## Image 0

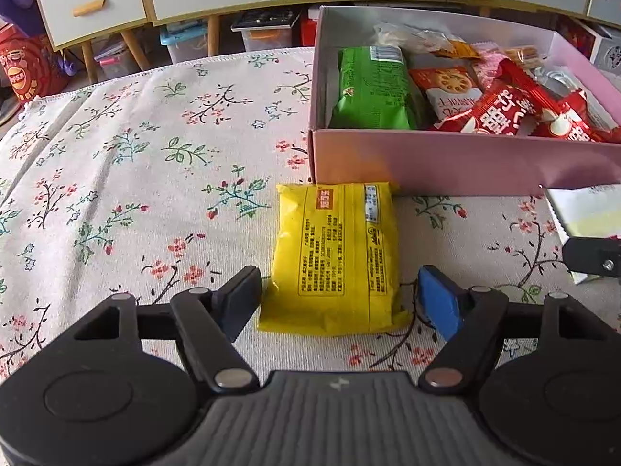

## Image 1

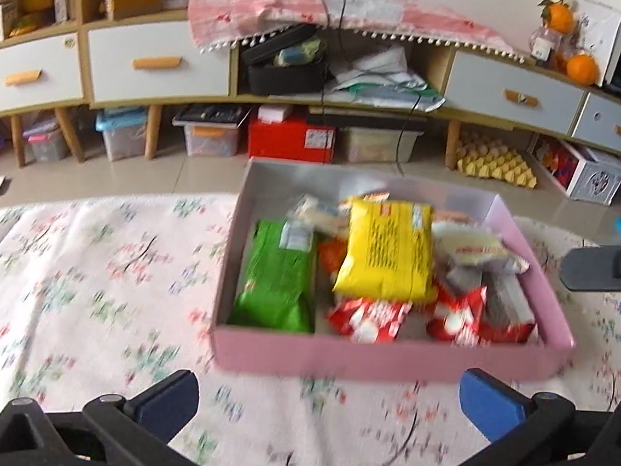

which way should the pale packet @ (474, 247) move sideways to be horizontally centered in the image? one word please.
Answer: left
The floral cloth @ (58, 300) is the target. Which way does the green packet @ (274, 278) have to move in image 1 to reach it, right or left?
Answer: left
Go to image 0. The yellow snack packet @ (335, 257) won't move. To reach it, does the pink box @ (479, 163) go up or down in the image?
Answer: down
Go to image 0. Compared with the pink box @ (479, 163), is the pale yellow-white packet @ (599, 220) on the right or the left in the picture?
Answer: right
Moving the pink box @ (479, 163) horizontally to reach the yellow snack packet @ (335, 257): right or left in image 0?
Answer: left
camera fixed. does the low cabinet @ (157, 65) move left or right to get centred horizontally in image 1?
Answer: right
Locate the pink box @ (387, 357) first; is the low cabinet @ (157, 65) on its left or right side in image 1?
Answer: left
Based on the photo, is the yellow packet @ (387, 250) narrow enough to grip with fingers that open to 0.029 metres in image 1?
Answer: no
